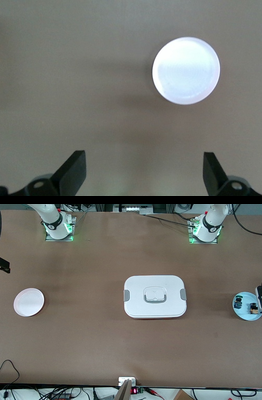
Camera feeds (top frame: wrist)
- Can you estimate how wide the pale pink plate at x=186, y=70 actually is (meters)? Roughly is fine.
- About 0.19m
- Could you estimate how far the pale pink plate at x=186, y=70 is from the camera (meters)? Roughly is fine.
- About 0.56m
